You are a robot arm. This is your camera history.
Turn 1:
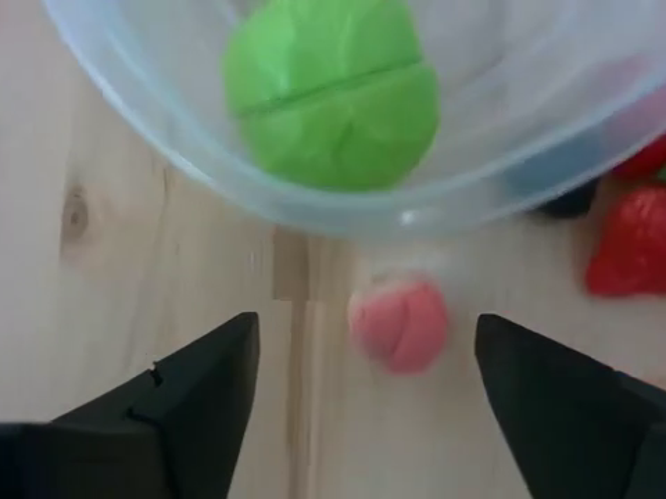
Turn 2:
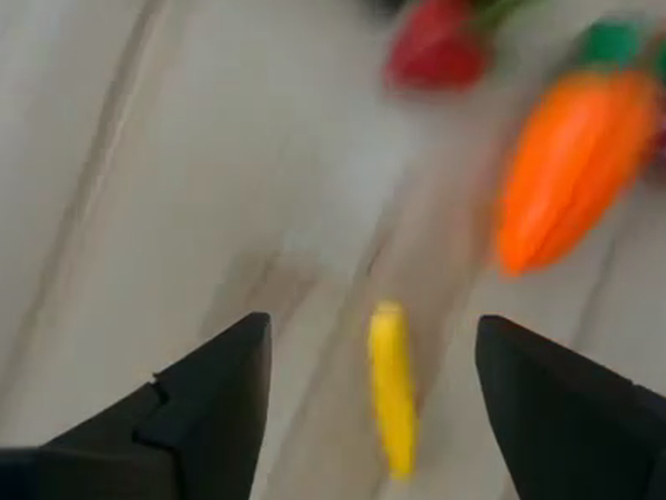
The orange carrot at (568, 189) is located 8.8 centimeters from the end effector's fingertips.
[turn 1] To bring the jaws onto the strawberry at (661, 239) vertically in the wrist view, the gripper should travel 2.3 centimeters up.
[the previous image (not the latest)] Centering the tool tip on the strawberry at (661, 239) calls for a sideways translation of 6.8 centimeters right.
